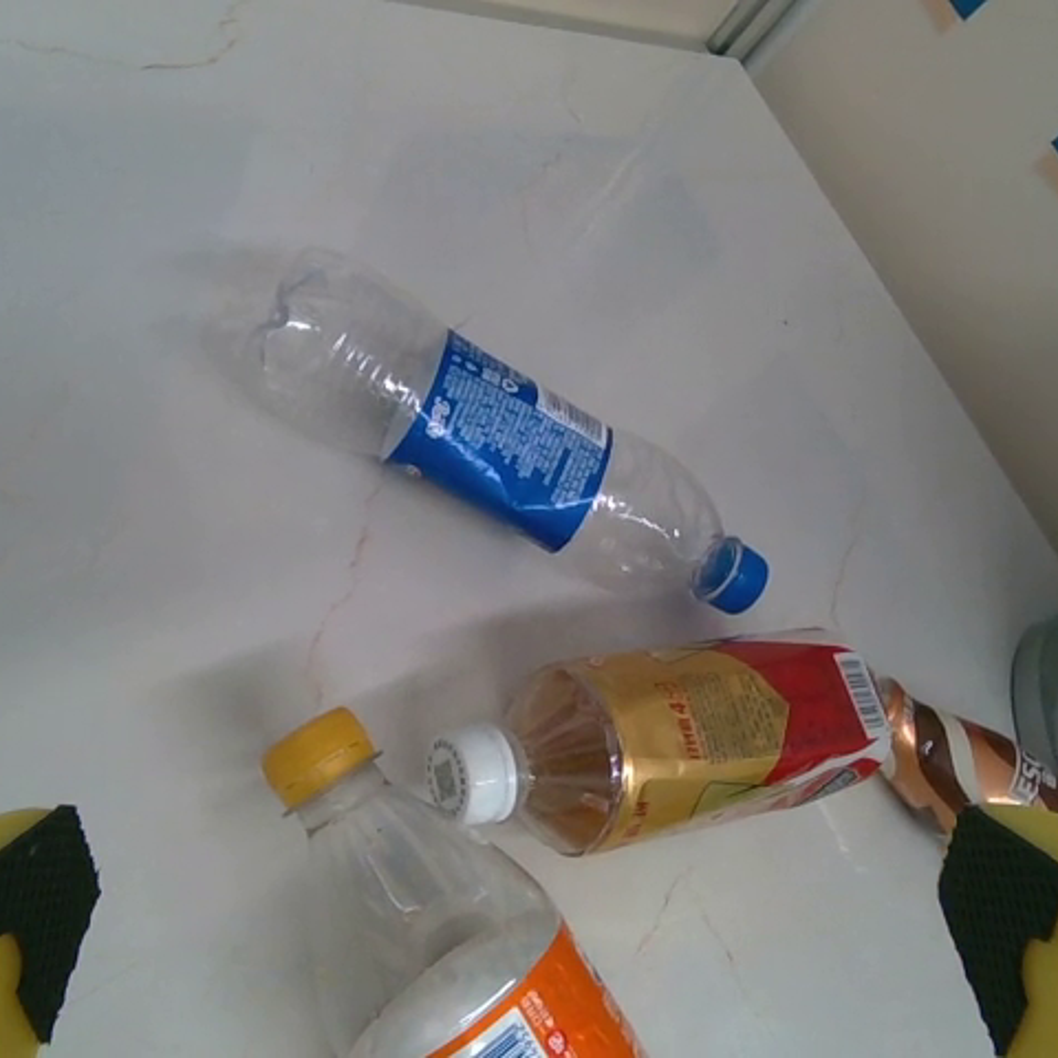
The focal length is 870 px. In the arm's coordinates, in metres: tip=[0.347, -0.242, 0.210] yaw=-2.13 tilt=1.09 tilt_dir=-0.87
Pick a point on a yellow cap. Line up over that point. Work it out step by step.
Yellow cap: at (322, 750)
Spot straight below the gripper: (160, 976)
Gap right in the image ≈ 0.024 m
Gap up in the image ≈ 0.054 m
Image right, in the arm's axes = (cos(yaw), sin(yaw)) = (cos(-2.13), sin(-2.13)) = (-0.531, -0.848)
Image up, in the arm's axes = (-sin(yaw), cos(yaw)) = (0.848, -0.531)
Move = gap right × image right + gap up × image up = 0.024 × (-0.531, -0.848) + 0.054 × (0.848, -0.531) = (0.033, -0.049) m
Goal = tip + move = (0.347, -0.242) + (0.033, -0.049) = (0.380, -0.291) m
Distance to move = √(0.033² + (-0.049)²) = 0.059 m
Lined up to begin with (within 0.02 m)? 0.059 ≥ 0.02, so no
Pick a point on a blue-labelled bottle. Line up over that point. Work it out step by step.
Blue-labelled bottle: at (366, 373)
Spot straight below the gripper: (160, 976)
Gap right in the image ≈ 0.025 m
Gap up in the image ≈ 0.190 m
Image right, in the arm's axes = (cos(yaw), sin(yaw)) = (cos(-2.13), sin(-2.13)) = (-0.531, -0.848)
Image up, in the arm's axes = (-sin(yaw), cos(yaw)) = (0.848, -0.531)
Move = gap right × image right + gap up × image up = 0.025 × (-0.531, -0.848) + 0.190 × (0.848, -0.531) = (0.148, -0.122) m
Goal = tip + move = (0.347, -0.242) + (0.148, -0.122) = (0.495, -0.364) m
Distance to move = √(0.148² + (-0.122)²) = 0.192 m
Lined up to begin with (within 0.02 m)? 0.192 ≥ 0.02, so no
